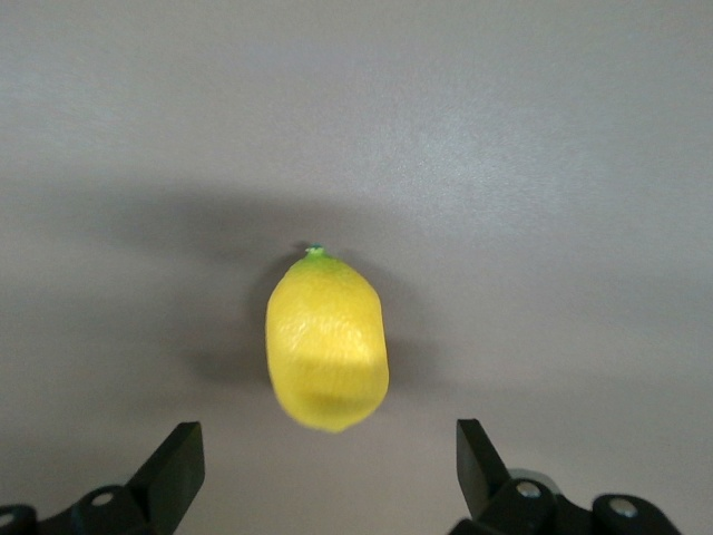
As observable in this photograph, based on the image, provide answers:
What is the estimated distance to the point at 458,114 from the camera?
0.21m

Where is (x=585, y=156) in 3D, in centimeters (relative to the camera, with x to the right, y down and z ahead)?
(11.5, -5.7, 21.8)

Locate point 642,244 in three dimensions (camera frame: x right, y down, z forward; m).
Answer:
(0.149, -0.013, 0.225)

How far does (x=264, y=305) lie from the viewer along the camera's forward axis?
9.16 inches

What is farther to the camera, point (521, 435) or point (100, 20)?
point (521, 435)

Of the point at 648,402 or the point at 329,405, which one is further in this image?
the point at 648,402

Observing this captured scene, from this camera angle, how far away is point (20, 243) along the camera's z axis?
0.23 metres

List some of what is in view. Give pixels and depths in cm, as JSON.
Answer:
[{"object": "lemon", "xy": [326, 347], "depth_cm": 18.1}]

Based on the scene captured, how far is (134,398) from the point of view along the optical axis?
0.24m

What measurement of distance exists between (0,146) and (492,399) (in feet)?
0.96

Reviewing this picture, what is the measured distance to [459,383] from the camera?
0.24 meters

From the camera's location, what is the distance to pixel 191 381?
24.0cm

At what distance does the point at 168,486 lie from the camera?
0.400 feet

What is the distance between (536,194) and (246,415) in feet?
0.65

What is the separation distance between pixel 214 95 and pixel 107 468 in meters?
0.22

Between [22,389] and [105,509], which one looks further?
[22,389]

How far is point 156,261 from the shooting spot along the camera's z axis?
0.752ft

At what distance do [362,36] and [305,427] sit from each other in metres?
0.21
